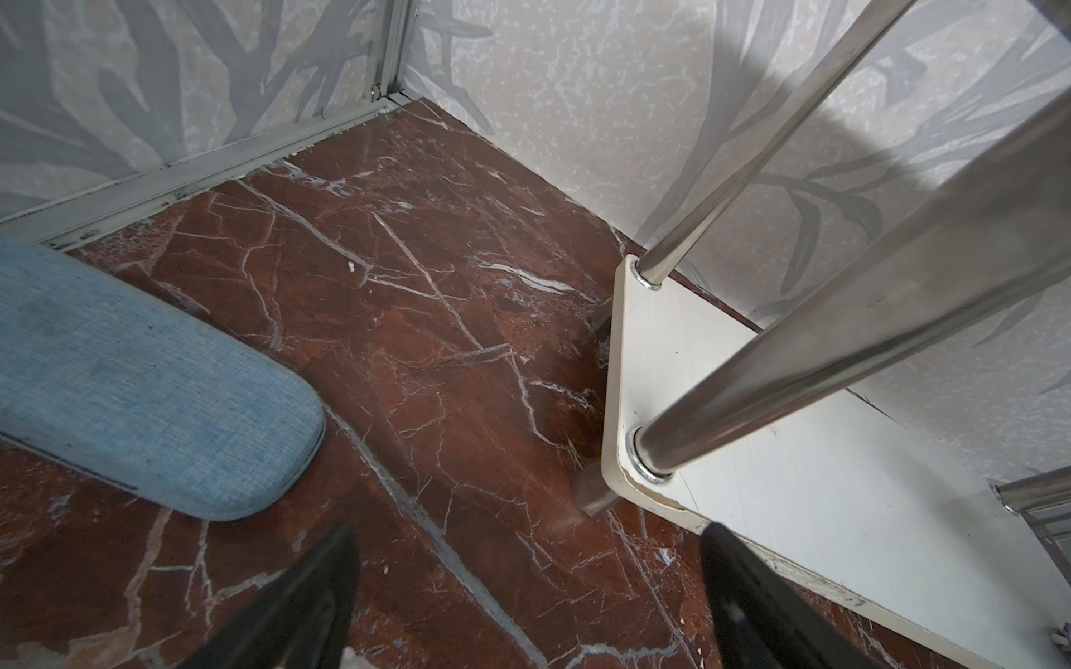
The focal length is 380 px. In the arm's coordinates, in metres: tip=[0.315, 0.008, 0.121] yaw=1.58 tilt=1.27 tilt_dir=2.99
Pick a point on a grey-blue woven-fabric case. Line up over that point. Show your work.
Grey-blue woven-fabric case: pixel (135, 396)
Spot straight below the gripper: (413, 624)
Error right in the picture ≈ -0.125 m
Error up in the picture ≈ 0.053 m
Picture right, in the arm's axes = (cos(yaw), sin(yaw)) = (cos(1.58), sin(1.58)) = (-0.009, 1.000)
Picture up, in the arm's axes = (-sin(yaw), cos(yaw)) = (-1.000, -0.009)
Move = error right * picture right + error up * picture up = -0.125 * (-0.009, 1.000) + 0.053 * (-1.000, -0.009) = (-0.052, -0.125) m
Goal = tip + move = (0.315, 0.008) + (-0.052, -0.125) = (0.263, -0.117) m
Distance to move = sqrt((-0.052)^2 + (-0.125)^2) = 0.135 m
Lined up before the move (within 0.02 m)? 0.135 >= 0.02, so no
